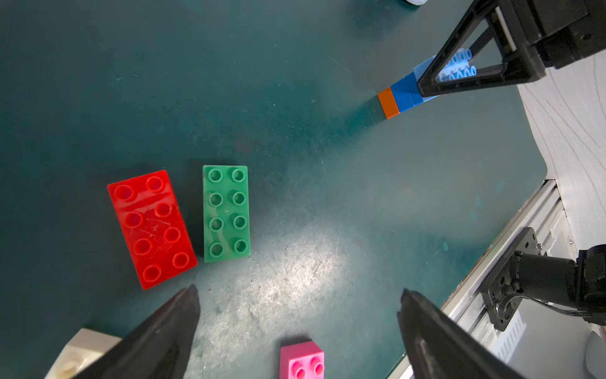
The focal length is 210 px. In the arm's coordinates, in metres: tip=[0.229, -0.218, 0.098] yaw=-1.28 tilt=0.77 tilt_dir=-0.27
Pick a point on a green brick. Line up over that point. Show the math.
Green brick: pixel (226, 213)
Spot straight below the gripper: (252, 267)
Offset right in the picture: about -0.024 m
Offset up in the picture: about 0.041 m
Picture right, in the arm's axes = (cos(yaw), sin(yaw)) = (cos(-1.28), sin(-1.28)) = (0.287, -0.958)
Picture up, in the arm's axes = (-sin(yaw), cos(yaw)) = (0.958, 0.287)
Move = offset right * picture right + offset up * picture up = -0.024 * (0.287, -0.958) + 0.041 * (0.958, 0.287) = (0.032, 0.035) m
New position = tip + move = (0.229, -0.218) + (0.032, 0.035) = (0.261, -0.183) m
Distance to move = sqrt(0.032^2 + 0.035^2) = 0.047 m
Lined up already (within 0.02 m)? 0.047 >= 0.02, so no
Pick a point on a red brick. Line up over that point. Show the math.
Red brick: pixel (152, 229)
Spot straight below the gripper: (252, 267)
Offset right in the picture: about -0.067 m
Offset up in the picture: about 0.031 m
Picture right, in the arm's axes = (cos(yaw), sin(yaw)) = (cos(-1.28), sin(-1.28)) = (0.287, -0.958)
Picture up, in the arm's axes = (-sin(yaw), cos(yaw)) = (0.958, 0.287)
Move = offset right * picture right + offset up * picture up = -0.067 * (0.287, -0.958) + 0.031 * (0.958, 0.287) = (0.010, 0.073) m
New position = tip + move = (0.229, -0.218) + (0.010, 0.073) = (0.239, -0.145) m
Distance to move = sqrt(0.010^2 + 0.073^2) = 0.074 m
Lined up already (within 0.02 m)? 0.074 >= 0.02, so no
